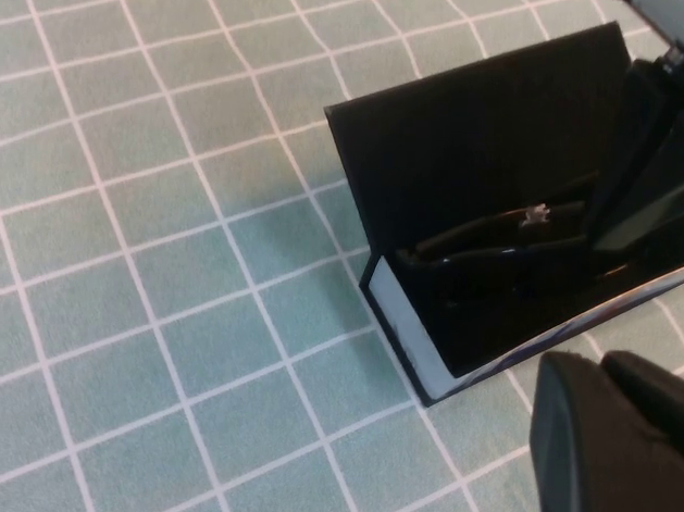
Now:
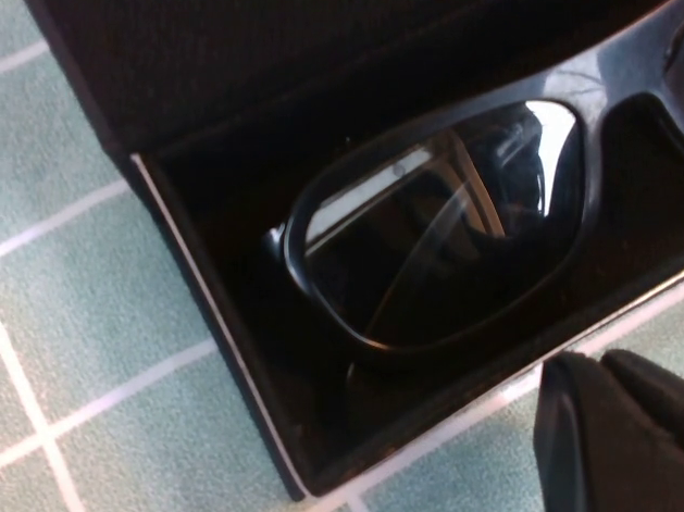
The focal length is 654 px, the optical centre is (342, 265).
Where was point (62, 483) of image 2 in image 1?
[297, 381]
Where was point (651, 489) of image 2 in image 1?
on the gripper
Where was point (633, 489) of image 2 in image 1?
on the gripper
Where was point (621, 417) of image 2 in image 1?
on the gripper
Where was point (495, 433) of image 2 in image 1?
[491, 380]
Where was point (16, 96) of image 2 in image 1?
[278, 211]
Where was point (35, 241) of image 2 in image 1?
[286, 276]
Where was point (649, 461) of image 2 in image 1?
on the gripper
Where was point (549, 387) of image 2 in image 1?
on the gripper
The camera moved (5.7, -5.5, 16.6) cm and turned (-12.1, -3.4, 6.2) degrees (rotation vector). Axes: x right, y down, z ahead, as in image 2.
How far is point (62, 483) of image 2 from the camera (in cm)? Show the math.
Same point in image 1: (297, 381)
Lens distortion: small
Corrected for the turn = (297, 381) rotated by (12.1, 3.4, -6.2) degrees = (341, 244)
Parallax in x = 341 - 62 = 279 px
Pixels from centre = 341 - 342 = -1 px
Depth = (focal length × move right - pixels from centre × move ahead) / parallax = (654 × 5.7 - (-1) × 16.6) / 279 = (3727.8 - (-16.6)) / 279 = 3744.4 / 279 = 13.4 cm
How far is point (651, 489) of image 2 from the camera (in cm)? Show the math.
Same point in image 1: it moves with the camera, so can't triangulate
Depth by eye ≈ 7.1 cm
